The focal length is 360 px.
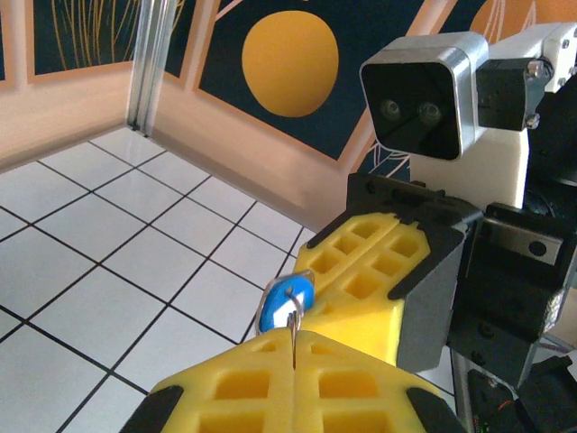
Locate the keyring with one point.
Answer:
(293, 321)

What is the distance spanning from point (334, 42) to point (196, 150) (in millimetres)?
353

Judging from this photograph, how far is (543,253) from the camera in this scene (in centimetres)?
13.3

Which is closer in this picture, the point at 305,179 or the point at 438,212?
the point at 438,212

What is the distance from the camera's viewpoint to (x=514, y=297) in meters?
0.139

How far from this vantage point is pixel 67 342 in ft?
1.162

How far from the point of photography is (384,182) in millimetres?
174

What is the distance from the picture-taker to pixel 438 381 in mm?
506

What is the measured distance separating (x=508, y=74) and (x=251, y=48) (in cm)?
59.2

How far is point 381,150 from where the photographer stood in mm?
650

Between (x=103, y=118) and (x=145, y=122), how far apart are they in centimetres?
9.2

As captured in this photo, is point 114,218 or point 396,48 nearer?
point 396,48

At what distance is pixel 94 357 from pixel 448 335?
33.9 cm

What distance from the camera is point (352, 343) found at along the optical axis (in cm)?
11.9

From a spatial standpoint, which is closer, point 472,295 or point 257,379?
point 257,379

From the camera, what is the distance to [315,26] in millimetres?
586

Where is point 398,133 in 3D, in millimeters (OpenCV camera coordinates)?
(47, -36, 149)

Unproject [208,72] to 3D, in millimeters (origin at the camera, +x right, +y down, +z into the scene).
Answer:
(-148, -277, 676)
